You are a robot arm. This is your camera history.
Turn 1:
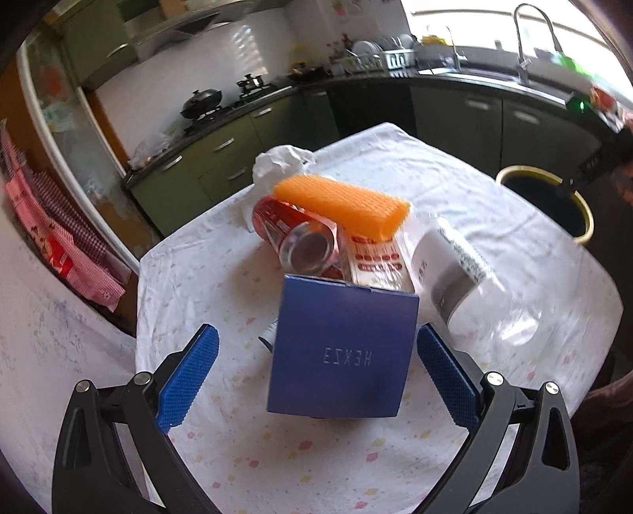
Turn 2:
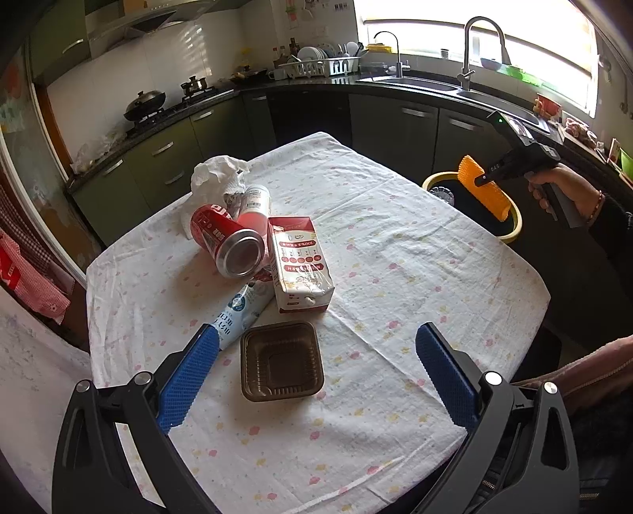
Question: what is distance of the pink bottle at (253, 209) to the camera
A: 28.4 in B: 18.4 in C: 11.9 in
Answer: C

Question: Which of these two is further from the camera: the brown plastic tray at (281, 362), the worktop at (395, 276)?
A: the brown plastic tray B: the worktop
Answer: B

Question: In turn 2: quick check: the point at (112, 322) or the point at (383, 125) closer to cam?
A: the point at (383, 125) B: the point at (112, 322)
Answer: B

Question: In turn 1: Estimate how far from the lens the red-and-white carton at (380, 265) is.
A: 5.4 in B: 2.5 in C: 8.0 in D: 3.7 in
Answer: C

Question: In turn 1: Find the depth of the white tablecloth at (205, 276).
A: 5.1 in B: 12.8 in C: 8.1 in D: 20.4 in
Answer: B

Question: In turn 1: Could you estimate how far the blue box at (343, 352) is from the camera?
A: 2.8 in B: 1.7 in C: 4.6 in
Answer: C

